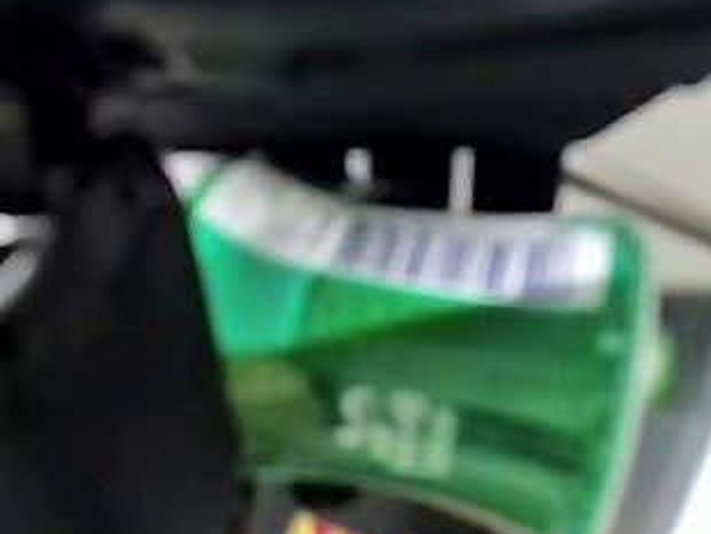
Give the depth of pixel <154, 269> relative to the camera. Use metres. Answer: Depth: 0.071 m.
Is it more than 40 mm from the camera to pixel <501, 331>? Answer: yes
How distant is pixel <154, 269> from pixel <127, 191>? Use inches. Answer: Estimated: 0.3 in.
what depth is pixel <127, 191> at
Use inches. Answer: Close to 2.6 in.
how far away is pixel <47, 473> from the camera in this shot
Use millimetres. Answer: The camera is 63 mm from pixel <47, 473>.
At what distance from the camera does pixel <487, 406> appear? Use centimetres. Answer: I'd estimate 8.9 cm.
